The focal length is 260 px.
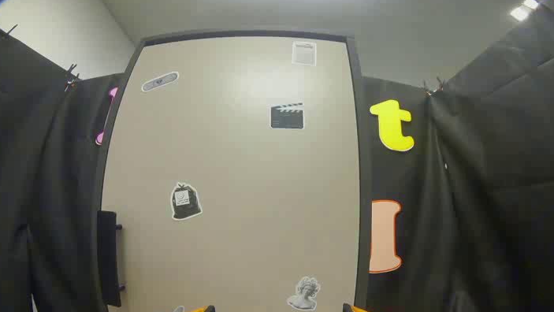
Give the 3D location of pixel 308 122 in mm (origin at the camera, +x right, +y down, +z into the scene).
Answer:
(43, -54, 346)

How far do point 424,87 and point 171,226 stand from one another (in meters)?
1.325

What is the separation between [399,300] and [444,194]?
0.556 metres

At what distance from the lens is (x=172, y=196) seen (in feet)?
1.024

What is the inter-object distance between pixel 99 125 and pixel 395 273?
1455 millimetres

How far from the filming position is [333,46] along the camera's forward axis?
39.9 cm

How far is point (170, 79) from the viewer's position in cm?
37.5

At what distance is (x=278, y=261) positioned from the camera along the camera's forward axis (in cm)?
28.8

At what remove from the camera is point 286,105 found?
1.166ft

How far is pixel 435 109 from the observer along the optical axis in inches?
40.65

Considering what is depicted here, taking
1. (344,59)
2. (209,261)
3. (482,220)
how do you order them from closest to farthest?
(209,261), (344,59), (482,220)

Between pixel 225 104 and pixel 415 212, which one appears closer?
pixel 225 104

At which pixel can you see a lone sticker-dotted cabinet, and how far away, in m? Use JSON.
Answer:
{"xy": [232, 230], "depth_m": 0.299}

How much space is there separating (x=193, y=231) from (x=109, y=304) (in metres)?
0.181

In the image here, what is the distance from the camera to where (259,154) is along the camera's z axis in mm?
331

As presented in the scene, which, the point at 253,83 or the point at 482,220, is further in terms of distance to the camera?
the point at 482,220

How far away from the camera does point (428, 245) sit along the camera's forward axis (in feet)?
2.801

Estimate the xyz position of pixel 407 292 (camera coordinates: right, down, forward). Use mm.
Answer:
(559, 624, 805)
